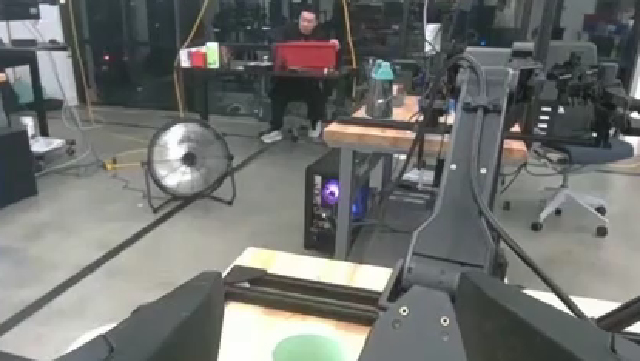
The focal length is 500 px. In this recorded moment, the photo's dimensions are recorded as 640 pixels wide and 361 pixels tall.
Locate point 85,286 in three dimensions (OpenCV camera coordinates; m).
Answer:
(-1.154, 0.520, 2.389)

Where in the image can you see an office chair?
(582, 151)

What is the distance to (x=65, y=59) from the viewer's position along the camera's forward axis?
465.1cm

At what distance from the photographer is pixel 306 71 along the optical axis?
156.51 inches

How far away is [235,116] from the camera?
15.762 ft

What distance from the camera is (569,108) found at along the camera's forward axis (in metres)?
2.086

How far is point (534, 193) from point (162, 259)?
8.353 feet

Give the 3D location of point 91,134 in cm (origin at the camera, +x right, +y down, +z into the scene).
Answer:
(-221.7, -43.9, 479.1)

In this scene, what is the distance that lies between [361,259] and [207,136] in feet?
4.996

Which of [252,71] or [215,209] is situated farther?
[252,71]

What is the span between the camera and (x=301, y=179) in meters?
3.958

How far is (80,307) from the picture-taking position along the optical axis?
2.216 m

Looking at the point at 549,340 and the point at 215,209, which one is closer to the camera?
the point at 549,340

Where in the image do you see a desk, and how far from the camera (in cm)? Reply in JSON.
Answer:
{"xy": [387, 136], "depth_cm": 189.7}

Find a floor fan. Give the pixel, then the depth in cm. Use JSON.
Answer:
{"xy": [187, 159], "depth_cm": 328.1}

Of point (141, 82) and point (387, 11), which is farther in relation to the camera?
point (141, 82)

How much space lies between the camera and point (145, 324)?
2.90 inches

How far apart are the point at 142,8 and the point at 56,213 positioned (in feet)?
8.279

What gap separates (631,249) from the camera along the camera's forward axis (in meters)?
2.805

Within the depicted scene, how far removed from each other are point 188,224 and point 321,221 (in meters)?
0.981
